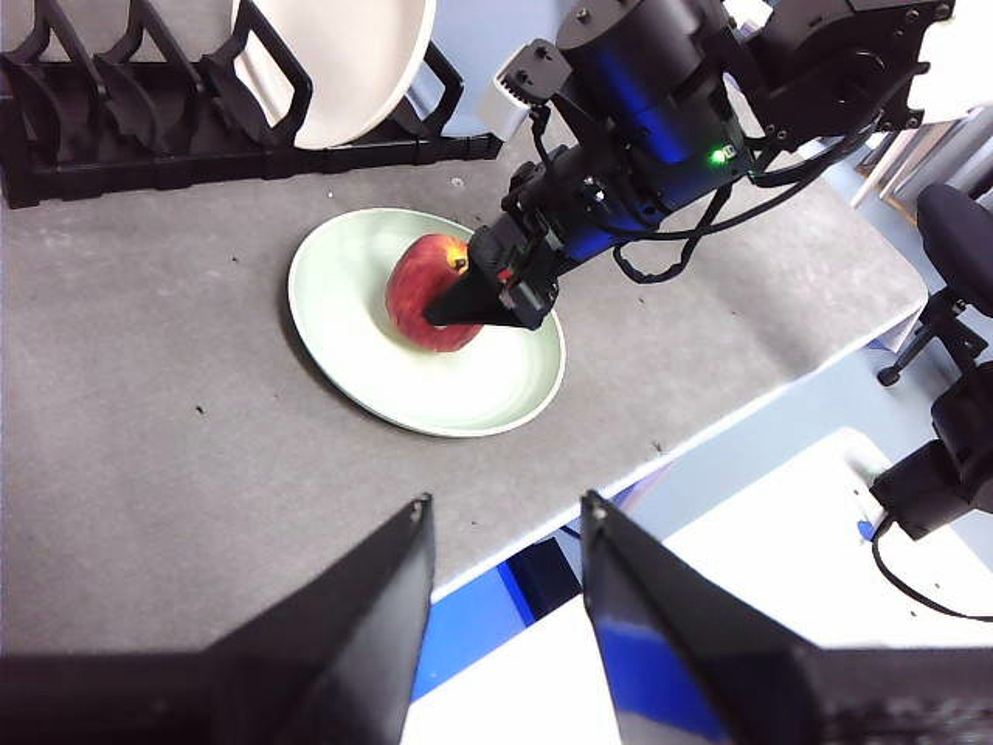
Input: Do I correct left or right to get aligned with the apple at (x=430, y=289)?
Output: left
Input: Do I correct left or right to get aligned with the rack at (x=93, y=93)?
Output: left
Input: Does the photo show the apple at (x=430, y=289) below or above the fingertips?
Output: above
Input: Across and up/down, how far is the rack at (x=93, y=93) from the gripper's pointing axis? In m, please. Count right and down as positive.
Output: (-0.244, -0.080)
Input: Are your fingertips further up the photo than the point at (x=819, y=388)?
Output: no
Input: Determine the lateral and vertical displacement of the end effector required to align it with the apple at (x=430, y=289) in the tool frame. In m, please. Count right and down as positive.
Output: (-0.048, 0.032)
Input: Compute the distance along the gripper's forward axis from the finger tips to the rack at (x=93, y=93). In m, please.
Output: 0.333
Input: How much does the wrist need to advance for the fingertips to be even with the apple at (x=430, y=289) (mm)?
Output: 312
